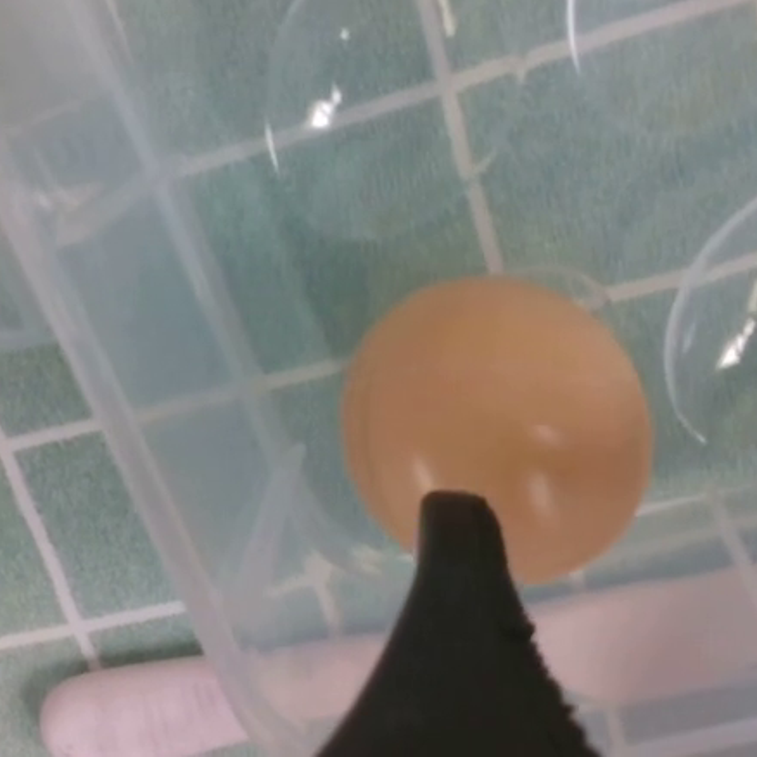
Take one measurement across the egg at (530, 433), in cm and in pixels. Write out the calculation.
Real size: about 4.4 cm
Edge pixels: (346, 379), (650, 468)
Size in the image = sqrt((650 - 346)^2 + (468 - 379)^2) = 317 px
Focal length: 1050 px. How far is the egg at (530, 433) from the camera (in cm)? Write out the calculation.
Depth = focal length * real size / size in the image = 1050 * 4.4 / 317 = 14.6 cm
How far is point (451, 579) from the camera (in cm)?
9.2
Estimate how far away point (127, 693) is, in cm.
20.7
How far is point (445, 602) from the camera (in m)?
0.09
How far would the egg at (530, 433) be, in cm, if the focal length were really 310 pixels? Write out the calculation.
Depth = focal length * real size / size in the image = 310 * 4.4 / 317 = 4.3 cm
